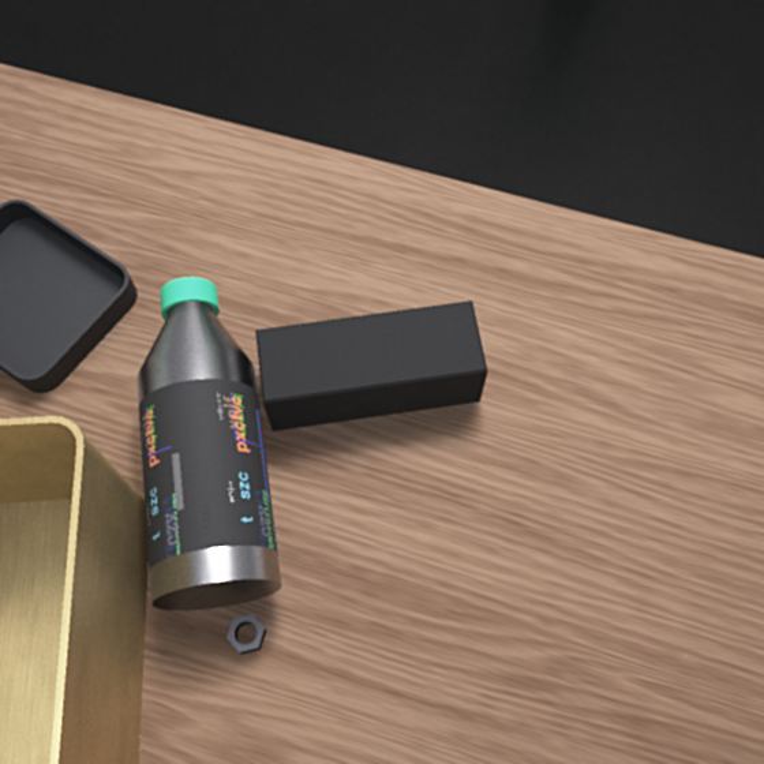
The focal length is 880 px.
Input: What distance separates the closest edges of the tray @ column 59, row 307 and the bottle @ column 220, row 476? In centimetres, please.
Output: 2.7
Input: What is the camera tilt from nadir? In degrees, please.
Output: 24
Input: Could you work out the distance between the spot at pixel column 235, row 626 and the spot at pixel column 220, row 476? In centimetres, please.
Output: 7.7
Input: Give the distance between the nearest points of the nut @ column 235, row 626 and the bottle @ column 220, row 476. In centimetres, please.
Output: 0.7
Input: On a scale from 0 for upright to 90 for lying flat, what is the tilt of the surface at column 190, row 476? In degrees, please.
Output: 85
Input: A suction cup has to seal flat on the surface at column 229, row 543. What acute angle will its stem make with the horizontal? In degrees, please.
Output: 67
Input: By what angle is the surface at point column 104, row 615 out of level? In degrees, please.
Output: 90
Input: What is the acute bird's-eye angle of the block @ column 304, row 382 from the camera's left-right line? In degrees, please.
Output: 9
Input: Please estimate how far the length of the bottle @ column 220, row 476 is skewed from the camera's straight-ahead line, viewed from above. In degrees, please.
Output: 9
